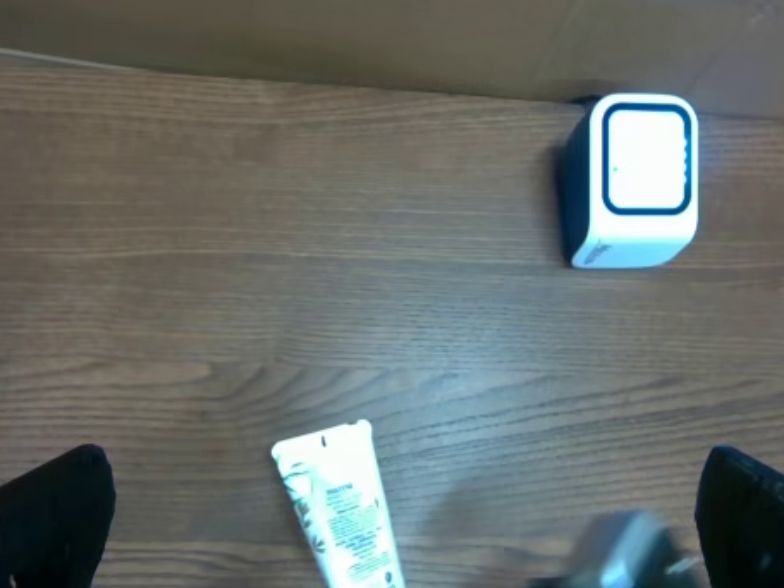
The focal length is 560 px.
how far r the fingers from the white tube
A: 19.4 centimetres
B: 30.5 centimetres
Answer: B
